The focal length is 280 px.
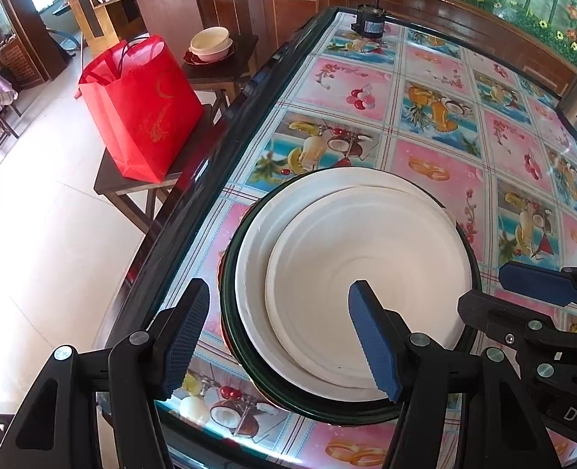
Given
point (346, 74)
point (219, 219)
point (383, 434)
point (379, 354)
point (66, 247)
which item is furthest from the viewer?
point (66, 247)

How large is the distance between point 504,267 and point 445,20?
127.5 centimetres

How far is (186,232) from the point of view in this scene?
0.26 meters

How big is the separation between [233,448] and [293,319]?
133 mm

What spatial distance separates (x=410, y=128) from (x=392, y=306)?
23.9cm

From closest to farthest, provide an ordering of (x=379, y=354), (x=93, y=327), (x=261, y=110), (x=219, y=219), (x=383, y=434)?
(x=379, y=354)
(x=383, y=434)
(x=219, y=219)
(x=261, y=110)
(x=93, y=327)

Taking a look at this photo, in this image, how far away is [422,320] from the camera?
0.17m

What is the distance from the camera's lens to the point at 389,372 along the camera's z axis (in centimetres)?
7.1

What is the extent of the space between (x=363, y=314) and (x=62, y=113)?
258.6 cm

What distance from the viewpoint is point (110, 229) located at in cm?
108.6

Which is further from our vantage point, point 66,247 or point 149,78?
point 66,247

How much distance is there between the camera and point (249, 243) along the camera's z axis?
171 mm

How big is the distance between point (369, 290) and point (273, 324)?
71 millimetres

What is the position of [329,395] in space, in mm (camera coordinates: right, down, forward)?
(23, 87, 131)

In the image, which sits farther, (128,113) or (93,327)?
(93,327)

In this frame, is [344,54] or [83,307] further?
[83,307]

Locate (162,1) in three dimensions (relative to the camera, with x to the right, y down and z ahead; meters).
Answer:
(-0.627, -1.161, 0.906)

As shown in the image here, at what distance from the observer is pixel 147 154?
52.7cm

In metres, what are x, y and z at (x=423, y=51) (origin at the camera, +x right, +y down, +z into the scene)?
(0.270, -0.352, 0.408)

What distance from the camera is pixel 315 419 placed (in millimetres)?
125

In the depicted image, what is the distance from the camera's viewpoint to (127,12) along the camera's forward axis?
1.18 m

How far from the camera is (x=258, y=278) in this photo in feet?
0.55

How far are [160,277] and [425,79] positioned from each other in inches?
18.58
